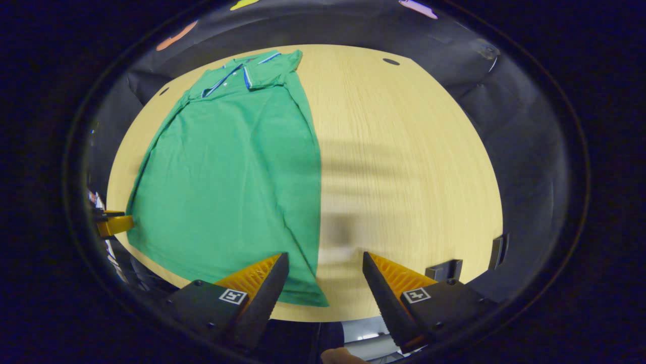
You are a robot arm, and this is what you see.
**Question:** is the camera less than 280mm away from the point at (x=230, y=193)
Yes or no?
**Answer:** Yes

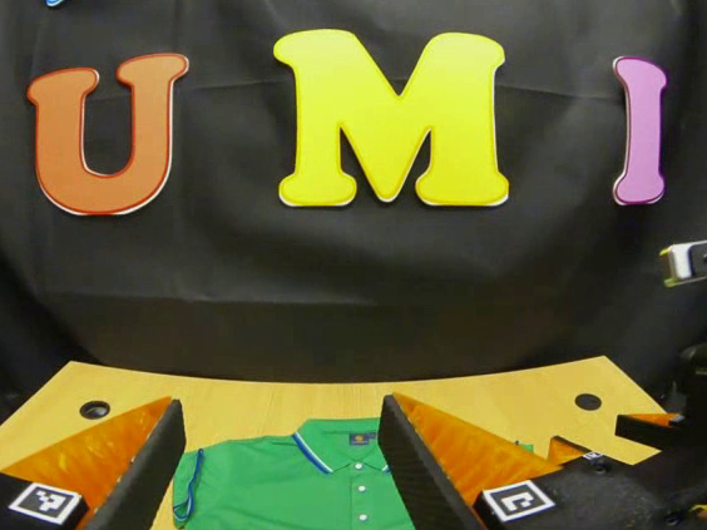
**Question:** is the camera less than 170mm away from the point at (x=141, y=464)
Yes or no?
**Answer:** Yes

